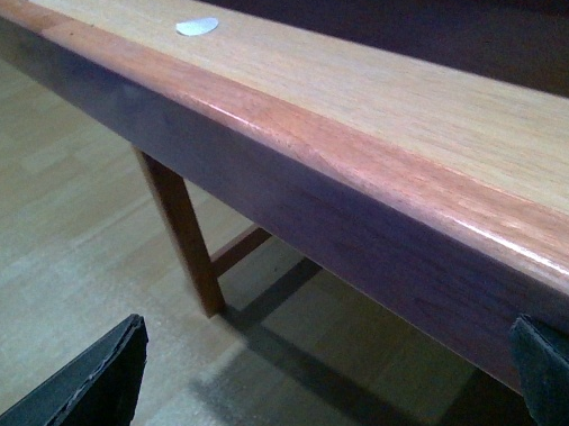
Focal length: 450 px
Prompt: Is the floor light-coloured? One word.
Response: Yes

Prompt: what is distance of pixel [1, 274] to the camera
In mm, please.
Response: 1057

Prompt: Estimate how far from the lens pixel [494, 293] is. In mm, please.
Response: 100

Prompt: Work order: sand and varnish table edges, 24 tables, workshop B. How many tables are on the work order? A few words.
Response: 24 tables

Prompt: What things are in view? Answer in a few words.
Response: Wooden table, small white piece, wood-look floor, dark gripper fingers

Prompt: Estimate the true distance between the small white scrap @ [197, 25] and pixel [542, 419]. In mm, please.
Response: 259

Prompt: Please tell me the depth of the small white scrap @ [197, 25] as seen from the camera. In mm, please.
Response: 269

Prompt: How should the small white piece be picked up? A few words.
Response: Gently, pinching its edges

